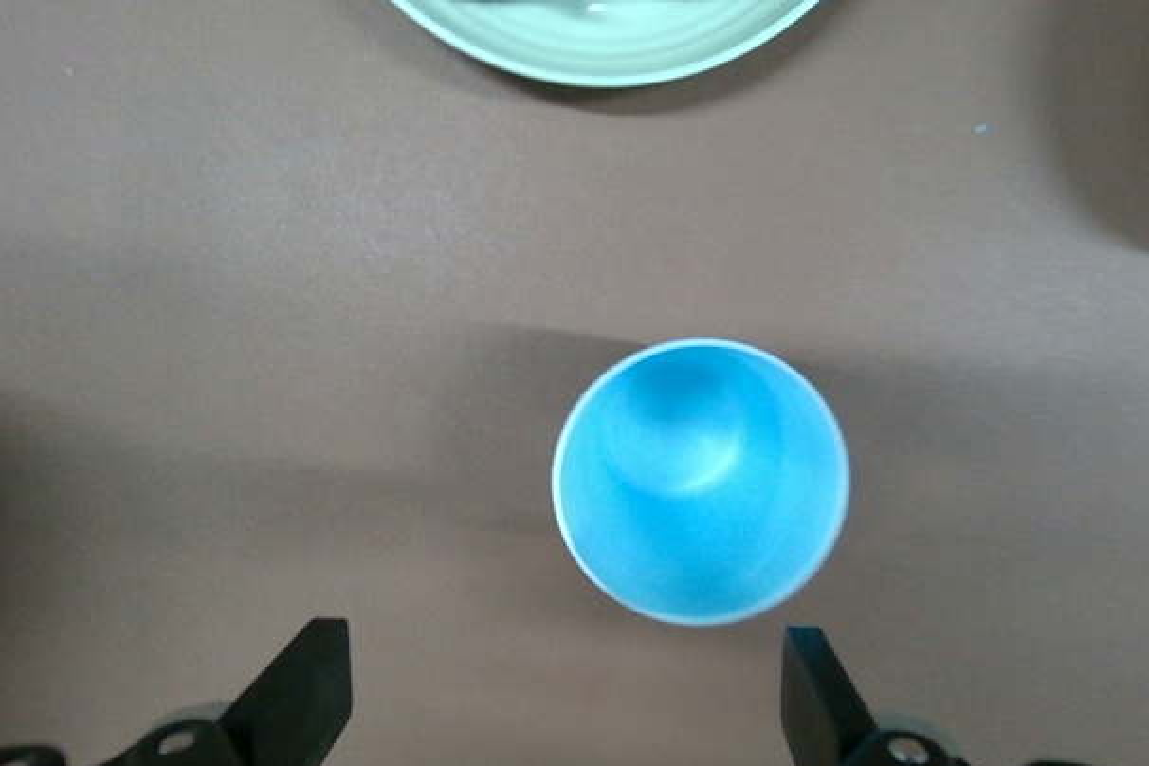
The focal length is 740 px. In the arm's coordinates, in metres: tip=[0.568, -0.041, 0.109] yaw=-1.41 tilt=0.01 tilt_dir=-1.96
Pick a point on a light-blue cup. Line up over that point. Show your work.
Light-blue cup: at (702, 478)
Where the gripper would land: (582, 523)
Gap right in the image ~ 0.044 m
Gap up in the image ~ 0.018 m
Image right, in the arm's axes = (cos(yaw), sin(yaw)) = (cos(-1.41), sin(-1.41)) = (0.160, -0.987)
Image up, in the arm's axes = (-sin(yaw), cos(yaw)) = (0.987, 0.160)
Move = gap right * image right + gap up * image up = 0.044 * (0.160, -0.987) + 0.018 * (0.987, 0.160) = (0.025, -0.041) m
Goal = tip + move = (0.568, -0.041) + (0.025, -0.041) = (0.593, -0.082) m
Distance to move = sqrt(0.025**2 + (-0.041)**2) = 0.048 m
Lined up to begin with (within 0.02 m)? 0.048 >= 0.02, so no
